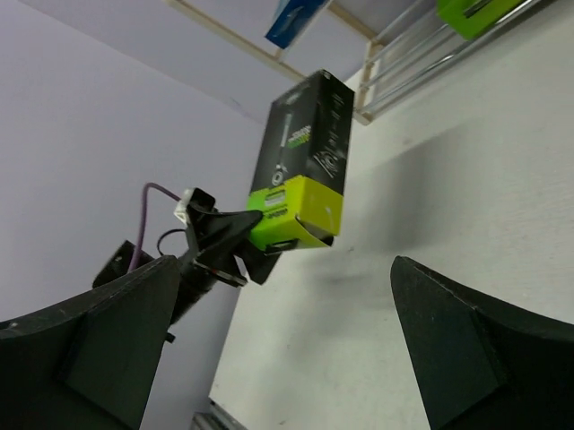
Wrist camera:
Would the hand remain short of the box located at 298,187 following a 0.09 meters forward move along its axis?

yep

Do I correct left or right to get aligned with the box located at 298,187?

right

